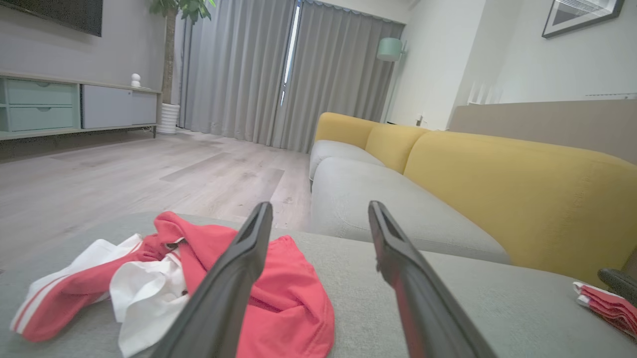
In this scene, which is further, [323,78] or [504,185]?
[323,78]

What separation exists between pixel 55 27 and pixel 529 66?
10.703 feet

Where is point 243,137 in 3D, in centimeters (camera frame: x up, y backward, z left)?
(79.4, -363.0, 112.6)

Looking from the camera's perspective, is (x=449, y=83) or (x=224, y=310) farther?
(x=449, y=83)

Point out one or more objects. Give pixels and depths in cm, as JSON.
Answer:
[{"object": "garment", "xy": [293, 298], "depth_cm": 27.1}]

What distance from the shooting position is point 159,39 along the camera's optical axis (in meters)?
2.73

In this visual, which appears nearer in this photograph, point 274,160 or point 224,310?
point 224,310

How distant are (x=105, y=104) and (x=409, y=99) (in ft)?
9.18

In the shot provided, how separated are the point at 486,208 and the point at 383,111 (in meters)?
2.91

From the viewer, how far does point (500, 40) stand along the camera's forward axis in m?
1.68

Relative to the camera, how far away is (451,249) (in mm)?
680

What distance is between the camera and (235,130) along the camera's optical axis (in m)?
3.60

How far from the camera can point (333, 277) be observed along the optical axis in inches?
13.58

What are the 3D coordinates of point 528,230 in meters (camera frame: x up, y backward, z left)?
(-0.122, -0.724, -0.641)

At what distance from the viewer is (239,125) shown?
3580 mm

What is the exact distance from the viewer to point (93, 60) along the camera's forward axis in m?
1.97

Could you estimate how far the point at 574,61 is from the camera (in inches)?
48.03

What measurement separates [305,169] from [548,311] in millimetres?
2351
